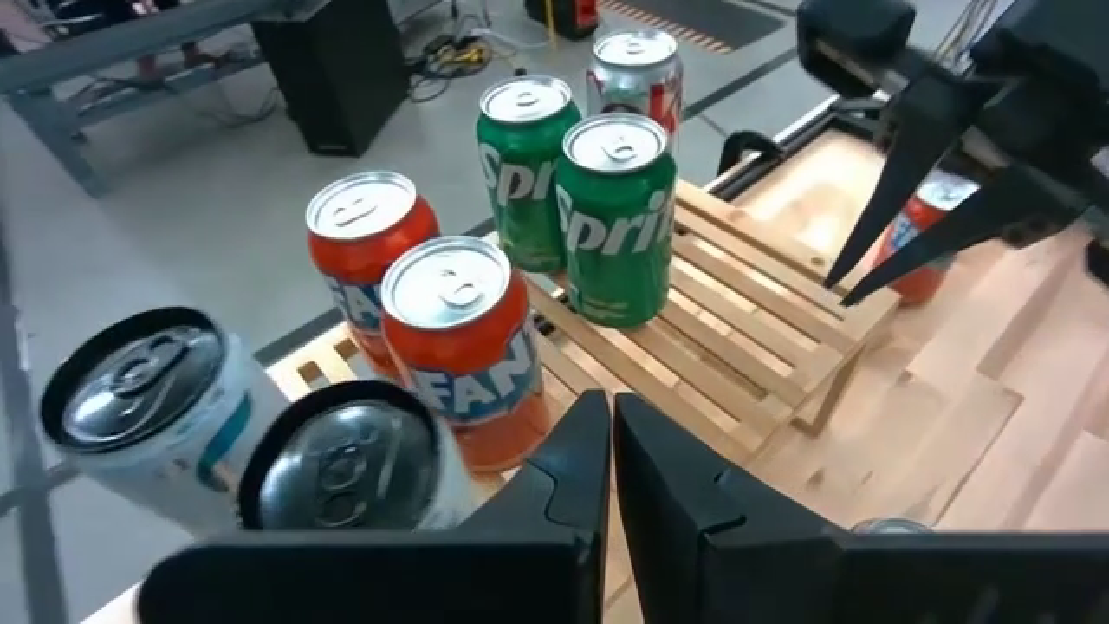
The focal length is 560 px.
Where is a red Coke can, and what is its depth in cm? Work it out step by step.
Pixel: (633, 73)
Opposite edges: (587, 84), (682, 92)
Apparent size = √((682 - 587)² + (92 - 84)²) = 95 px
Real size ≈ 6.2 cm
Depth = focal length · real size / apparent size = 560 · 6.2 / 95 = 36.5 cm
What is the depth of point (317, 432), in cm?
15.2
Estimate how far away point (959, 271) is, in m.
0.596
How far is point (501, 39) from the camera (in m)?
2.971
